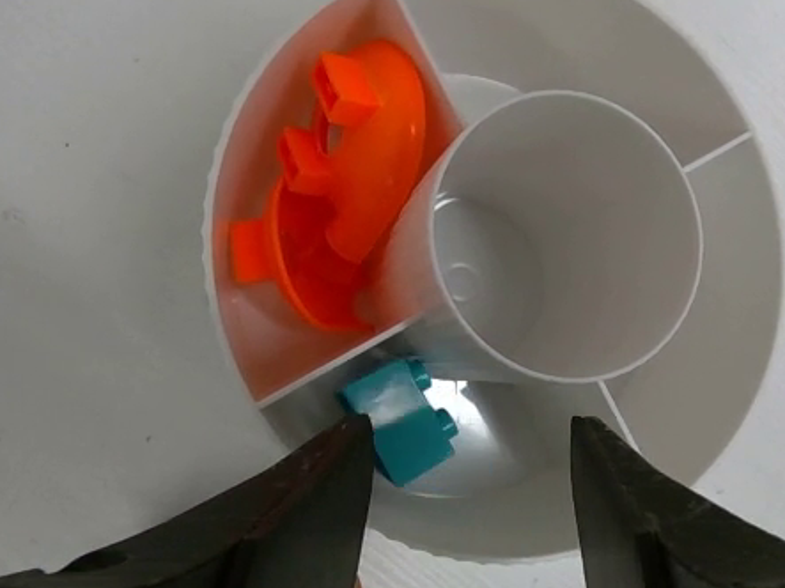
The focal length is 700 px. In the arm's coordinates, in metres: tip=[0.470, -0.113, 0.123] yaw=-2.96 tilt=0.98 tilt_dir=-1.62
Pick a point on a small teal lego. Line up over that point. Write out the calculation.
Small teal lego: at (415, 433)
Spot straight below the gripper: (426, 423)
Gap right in the picture ≈ -0.003 m
Gap up in the picture ≈ -0.003 m
Picture right, in the arm's axes = (cos(yaw), sin(yaw)) = (cos(-2.96), sin(-2.96)) = (-0.984, -0.181)
Picture up, in the arm's axes = (-sin(yaw), cos(yaw)) = (0.181, -0.984)
Move = gap right × picture right + gap up × picture up = -0.003 × (-0.984, -0.181) + (-0.003) × (0.181, -0.984) = (0.002, 0.003) m
New position = tip + move = (0.470, -0.113) + (0.002, 0.003) = (0.472, -0.110) m
Distance to move = √(0.002² + 0.003²) = 0.004 m
Lined up already (within 0.02 m)? 0.004 < 0.02, so yes
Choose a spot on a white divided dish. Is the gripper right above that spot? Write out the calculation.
White divided dish: at (495, 27)
Spot straight below the gripper: (426, 423)
Gap right in the picture ≈ 0.016 m
Gap up in the picture ≈ 0.105 m
Picture right, in the arm's axes = (cos(yaw), sin(yaw)) = (cos(-2.96), sin(-2.96)) = (-0.984, -0.181)
Picture up, in the arm's axes = (-sin(yaw), cos(yaw)) = (0.181, -0.984)
Move = gap right × picture right + gap up × picture up = 0.016 × (-0.984, -0.181) + 0.105 × (0.181, -0.984) = (0.003, -0.106) m
New position = tip + move = (0.470, -0.113) + (0.003, -0.106) = (0.473, -0.219) m
Distance to move = √(0.003² + (-0.106)²) = 0.106 m
Lined up (within 0.02 m)? 0.106 ≥ 0.02, so no
